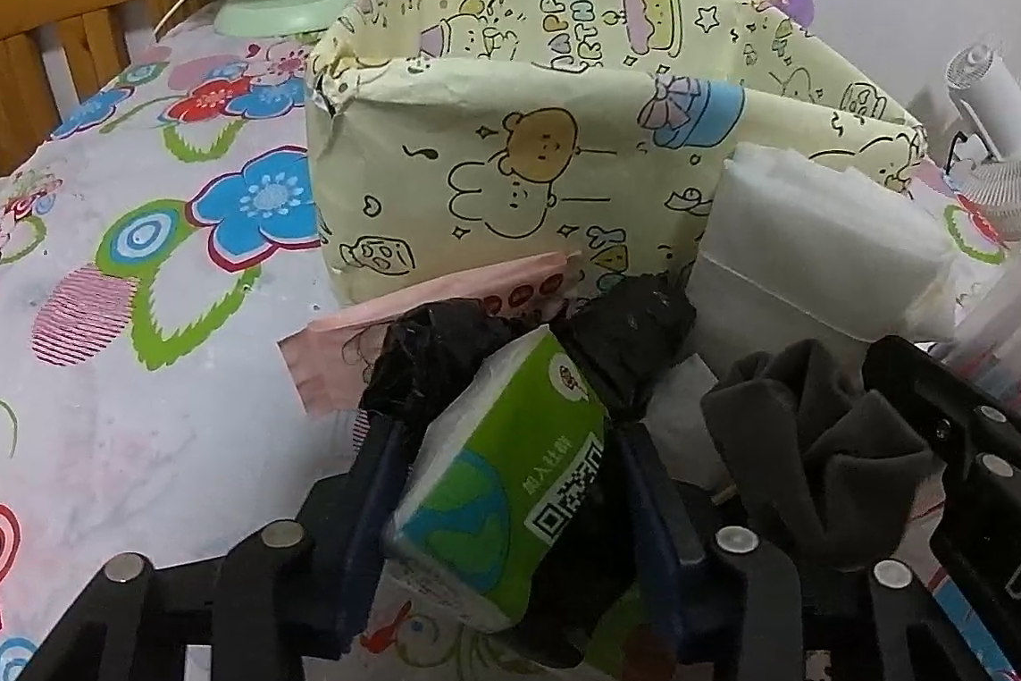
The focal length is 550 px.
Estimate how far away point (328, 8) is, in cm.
42.9
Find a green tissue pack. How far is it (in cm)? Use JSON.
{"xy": [500, 501], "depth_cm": 9.1}
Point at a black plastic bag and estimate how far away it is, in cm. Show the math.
Position in the image: (625, 318)
Edge pixels: (607, 291), (661, 378)
Size in the image = sqrt((661 - 607)^2 + (378 - 291)^2) = 102 px
True size ≈ 3.0 cm
Distance = focal length * true size / size in the image = 550 * 3.0 / 102 = 16.2 cm
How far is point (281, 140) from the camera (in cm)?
28.5
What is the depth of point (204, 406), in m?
0.16
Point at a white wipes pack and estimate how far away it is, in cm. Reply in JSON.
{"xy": [813, 238], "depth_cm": 11.8}
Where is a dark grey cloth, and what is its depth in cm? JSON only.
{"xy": [813, 434], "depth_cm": 9.0}
